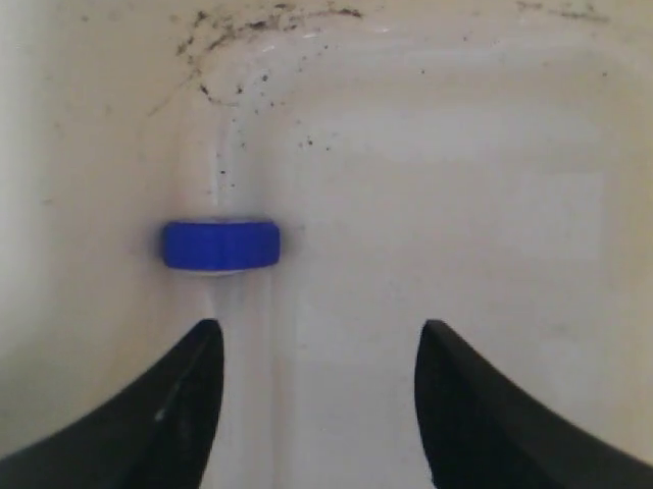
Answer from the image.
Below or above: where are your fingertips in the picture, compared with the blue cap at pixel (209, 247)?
The fingertips appear below the blue cap at pixel (209, 247) in the picture.

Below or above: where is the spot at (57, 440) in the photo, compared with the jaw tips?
The spot at (57, 440) appears below the jaw tips in the photo.

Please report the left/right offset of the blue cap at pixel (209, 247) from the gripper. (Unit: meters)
Should be 0.031 m left.

